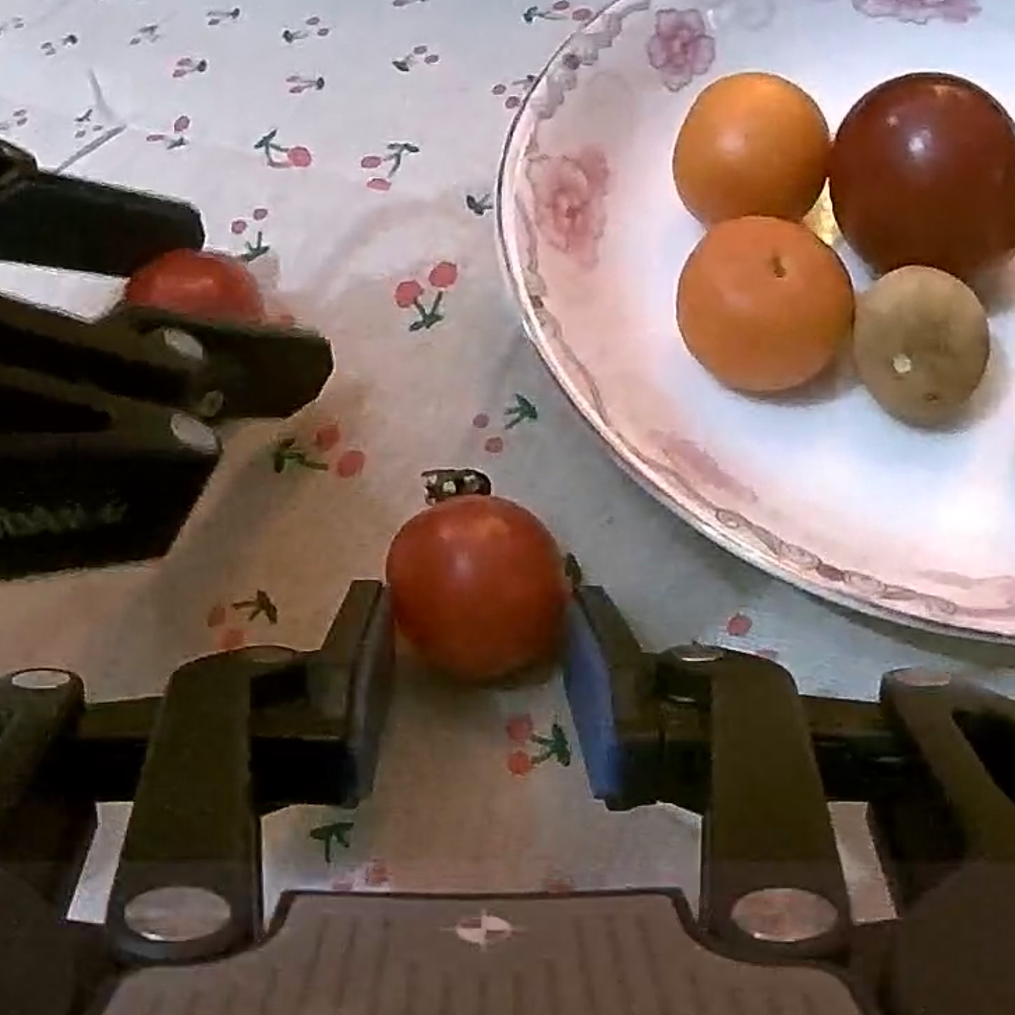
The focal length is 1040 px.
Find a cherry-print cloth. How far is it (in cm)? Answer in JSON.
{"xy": [314, 55], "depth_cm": 28.0}
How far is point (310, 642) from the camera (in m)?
0.17
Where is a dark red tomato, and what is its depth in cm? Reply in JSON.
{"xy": [477, 576], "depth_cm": 13.2}
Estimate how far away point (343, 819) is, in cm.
15.3
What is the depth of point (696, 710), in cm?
9.7
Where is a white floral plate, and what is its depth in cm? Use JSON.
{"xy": [918, 526], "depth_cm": 16.3}
